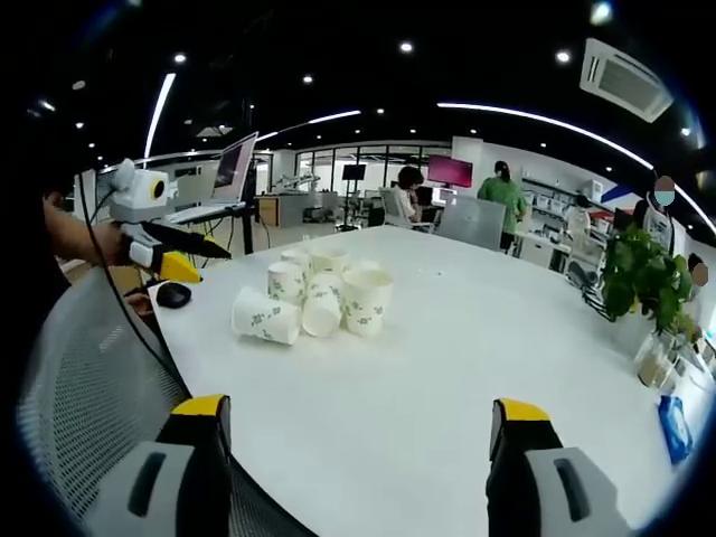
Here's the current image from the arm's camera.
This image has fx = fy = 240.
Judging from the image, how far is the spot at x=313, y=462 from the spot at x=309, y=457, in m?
0.008 metres
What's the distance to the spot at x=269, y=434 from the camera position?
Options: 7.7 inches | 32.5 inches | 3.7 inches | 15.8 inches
7.7 inches
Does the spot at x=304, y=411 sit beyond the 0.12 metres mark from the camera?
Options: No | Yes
Yes
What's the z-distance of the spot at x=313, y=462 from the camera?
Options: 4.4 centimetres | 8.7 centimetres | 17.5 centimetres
17.5 centimetres
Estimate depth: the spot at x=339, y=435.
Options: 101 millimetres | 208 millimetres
208 millimetres
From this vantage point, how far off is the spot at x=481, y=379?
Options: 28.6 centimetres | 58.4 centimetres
28.6 centimetres
